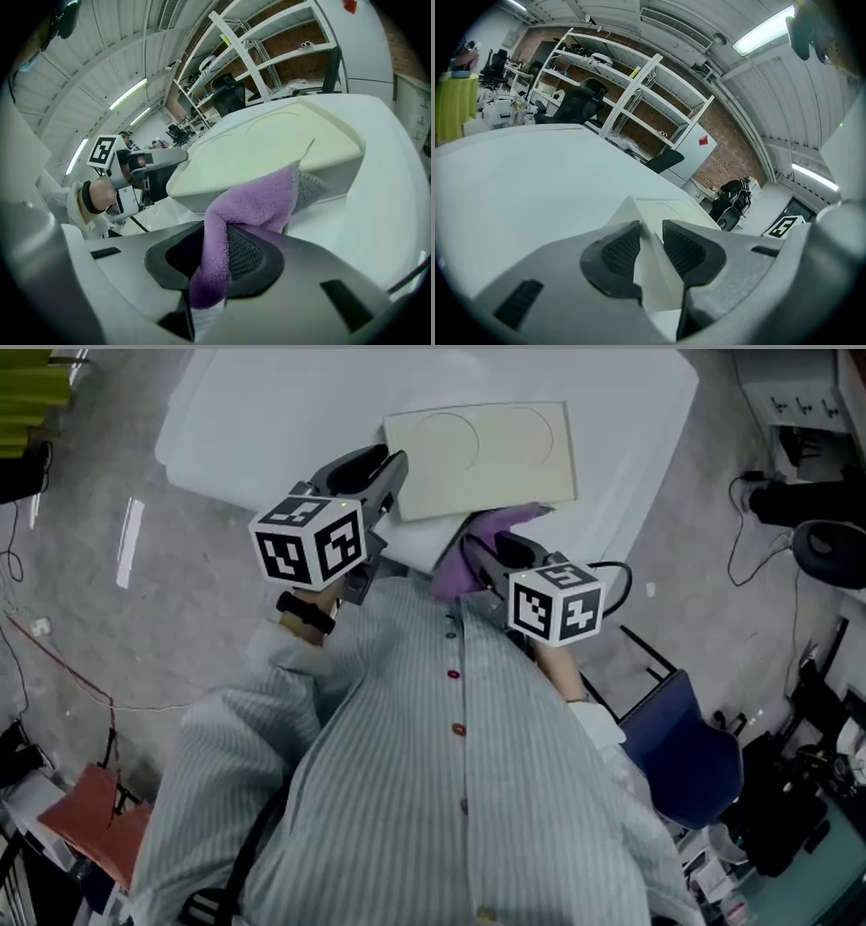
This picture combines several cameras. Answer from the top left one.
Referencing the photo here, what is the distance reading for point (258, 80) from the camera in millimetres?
1046

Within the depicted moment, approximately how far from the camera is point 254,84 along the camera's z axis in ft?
5.401

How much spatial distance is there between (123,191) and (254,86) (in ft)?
8.466

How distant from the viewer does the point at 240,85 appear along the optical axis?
103.7cm

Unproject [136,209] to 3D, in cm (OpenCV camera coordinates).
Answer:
(-13.0, 6.1, 13.6)

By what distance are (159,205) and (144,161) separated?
2609 millimetres

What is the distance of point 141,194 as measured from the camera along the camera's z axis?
0.492 feet

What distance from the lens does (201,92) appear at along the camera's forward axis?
8.926 ft

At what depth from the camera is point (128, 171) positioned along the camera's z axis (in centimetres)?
13.9

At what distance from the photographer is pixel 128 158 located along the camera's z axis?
0.136 metres

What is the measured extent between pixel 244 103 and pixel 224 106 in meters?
0.332

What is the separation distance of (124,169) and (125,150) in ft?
0.101

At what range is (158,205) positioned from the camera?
231.4 centimetres

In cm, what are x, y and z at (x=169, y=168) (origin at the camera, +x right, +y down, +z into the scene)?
(-8.8, -0.6, 18.4)

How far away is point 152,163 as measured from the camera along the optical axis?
0.154 metres

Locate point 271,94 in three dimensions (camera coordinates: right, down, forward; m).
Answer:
(0.791, -1.106, 1.144)
